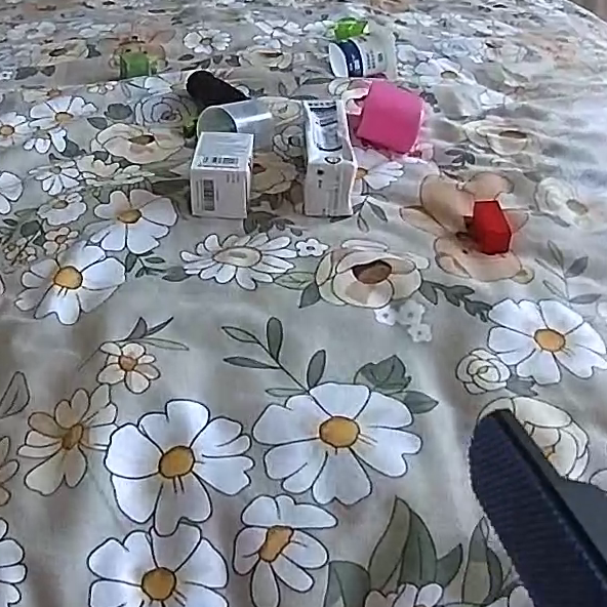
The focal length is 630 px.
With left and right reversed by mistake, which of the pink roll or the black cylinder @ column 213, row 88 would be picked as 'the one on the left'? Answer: The pink roll.
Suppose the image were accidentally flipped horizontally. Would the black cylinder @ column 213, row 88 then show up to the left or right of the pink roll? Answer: Right.
